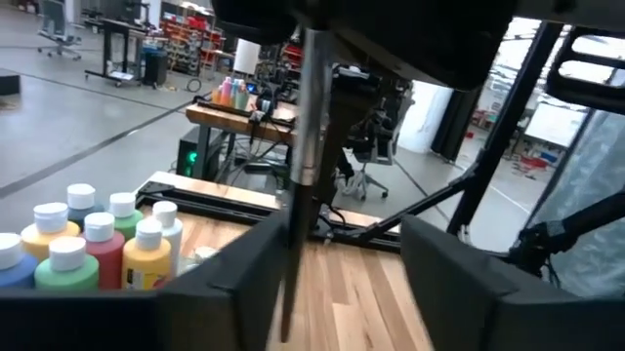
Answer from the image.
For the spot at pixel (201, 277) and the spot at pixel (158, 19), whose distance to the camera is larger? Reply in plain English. Looks like the spot at pixel (158, 19).
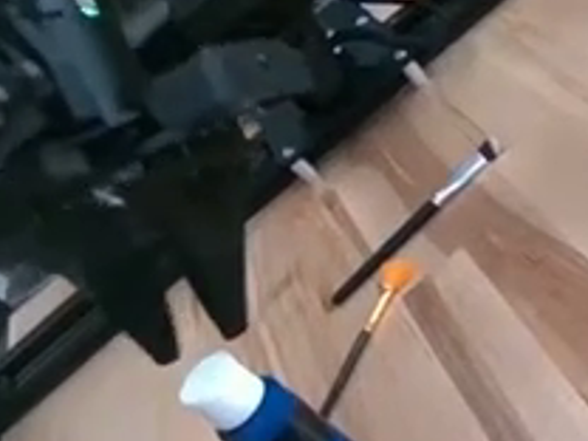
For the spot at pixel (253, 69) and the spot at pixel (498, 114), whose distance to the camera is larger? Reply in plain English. Looks like the spot at pixel (498, 114).
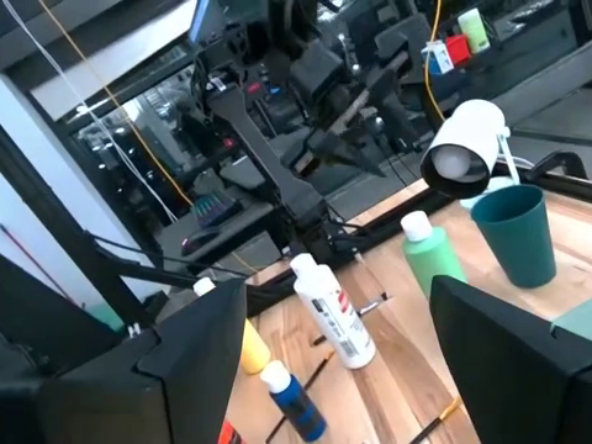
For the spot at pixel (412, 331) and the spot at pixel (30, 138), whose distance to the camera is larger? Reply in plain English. Looks like the spot at pixel (30, 138).
